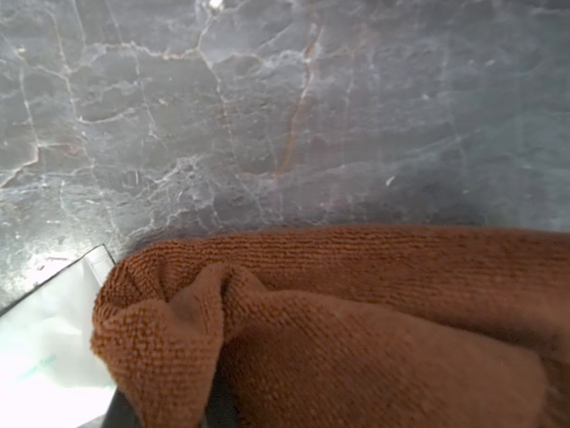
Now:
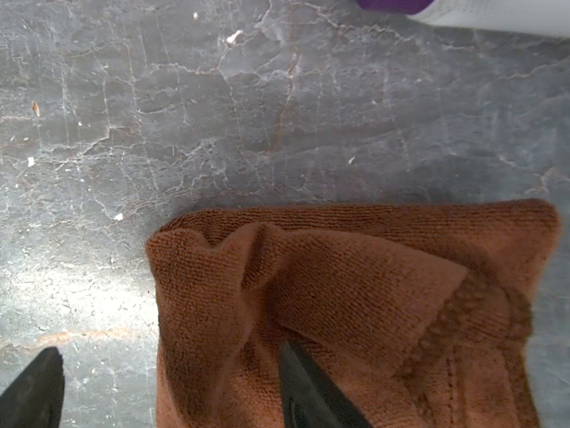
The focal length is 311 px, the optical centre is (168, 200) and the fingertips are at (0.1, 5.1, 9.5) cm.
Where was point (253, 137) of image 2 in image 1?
[253, 154]
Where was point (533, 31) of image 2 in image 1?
out of view
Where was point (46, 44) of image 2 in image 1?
out of view
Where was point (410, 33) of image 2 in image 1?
out of view
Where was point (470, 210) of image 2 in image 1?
[551, 252]
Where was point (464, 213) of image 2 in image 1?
[541, 258]
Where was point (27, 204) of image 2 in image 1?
out of view
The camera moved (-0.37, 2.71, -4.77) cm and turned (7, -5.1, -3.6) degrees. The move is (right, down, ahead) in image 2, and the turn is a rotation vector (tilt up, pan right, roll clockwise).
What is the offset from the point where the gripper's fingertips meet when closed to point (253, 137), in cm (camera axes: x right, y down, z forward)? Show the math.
Match in image 1: (253, 154)
Lens distortion: small
Without the rotation = (253, 154) rotated by (-7, 5.1, 3.6) degrees = (284, 198)
Parallax in y = 198 - 137 = 61 px
Pixels from centre = 198 - 200 = -2 px
Depth = (focal length × move down - pixels from centre × move ahead) / parallax = (311 × 2.71 - (-2) × (-4.77)) / 61 = (842.81 - 9.54) / 61 = 833.27 / 61 = 13.7 cm
Right of the camera ≈ 3.8 cm
Down from the camera ≈ -2.6 cm
Offset = (right, down, depth) - fingertips = (3.8, -2.6, 13.7) - (0.1, 5.1, 9.5) = (3.7, -7.7, 4.2) cm
If I closed now, would that point be between the fingertips? no
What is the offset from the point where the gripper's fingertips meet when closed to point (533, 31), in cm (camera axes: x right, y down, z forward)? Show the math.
Match in image 1: out of view, so can't triangulate
Depth by eye ≈ 11.5 cm
Right of the camera ≈ 13.6 cm
Down from the camera ≈ -5.8 cm
Offset = (right, down, depth) - fingertips = (13.6, -5.8, 11.5) - (0.1, 5.1, 9.5) = (13.5, -10.9, 2.0) cm
If I closed now, would that point be between the fingertips? no
